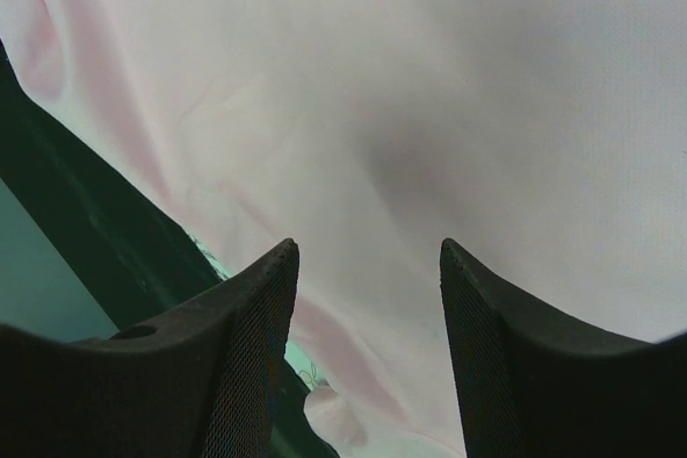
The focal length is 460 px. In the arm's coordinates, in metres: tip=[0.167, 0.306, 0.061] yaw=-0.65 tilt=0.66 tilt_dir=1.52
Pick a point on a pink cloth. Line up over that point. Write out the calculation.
Pink cloth: at (367, 84)
Going straight down, the gripper lands at: (413, 203)
Offset right in the picture ≈ -0.020 m
Offset up in the picture ≈ 0.048 m
Picture right, in the arm's axes = (cos(yaw), sin(yaw)) = (cos(-0.65), sin(-0.65)) = (0.796, -0.605)
Picture up, in the arm's axes = (-sin(yaw), cos(yaw)) = (0.605, 0.796)
Move = offset right × picture right + offset up × picture up = -0.020 × (0.796, -0.605) + 0.048 × (0.605, 0.796) = (0.013, 0.050) m
Goal = tip + move = (0.167, 0.306) + (0.013, 0.050) = (0.180, 0.356) m
Length of the move = √(0.013² + 0.050²) = 0.052 m
Lined up before the move (within 0.02 m)? 0.052 ≥ 0.02, so no
